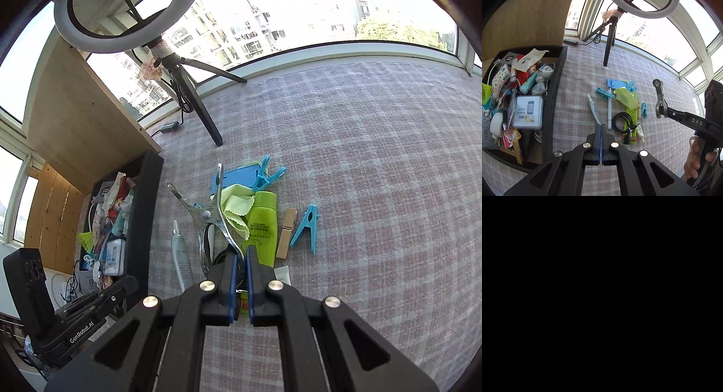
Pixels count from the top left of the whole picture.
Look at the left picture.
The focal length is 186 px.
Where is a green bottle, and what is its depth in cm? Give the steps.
Pixel: (263, 226)
Endpoints: (248, 226), (277, 230)
Span in pixels = sqrt((277 - 248)^2 + (230 - 226)^2) = 29 px
Real span: about 3.5 cm
Distance = focal length * real span / span in pixels = 186 * 3.5 / 29 = 22.4 cm
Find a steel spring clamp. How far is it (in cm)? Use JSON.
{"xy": [208, 214], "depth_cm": 13.5}
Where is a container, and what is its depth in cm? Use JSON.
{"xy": [141, 211], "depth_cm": 30.6}
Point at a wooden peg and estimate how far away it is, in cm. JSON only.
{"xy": [286, 233], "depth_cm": 20.3}
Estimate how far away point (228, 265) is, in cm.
9.7
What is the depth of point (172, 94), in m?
0.36
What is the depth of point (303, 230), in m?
0.20
